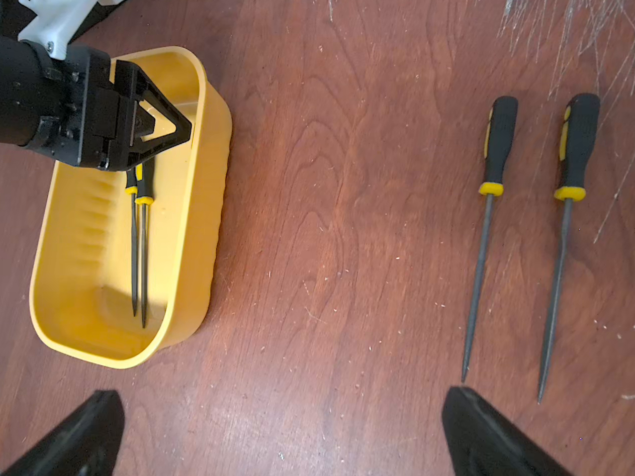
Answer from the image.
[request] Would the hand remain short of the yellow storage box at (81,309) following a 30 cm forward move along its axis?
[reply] No
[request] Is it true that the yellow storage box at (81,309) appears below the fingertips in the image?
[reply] No
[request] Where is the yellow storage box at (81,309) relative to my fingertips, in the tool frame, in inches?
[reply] 7.8 left, 5.2 down, 7.5 forward
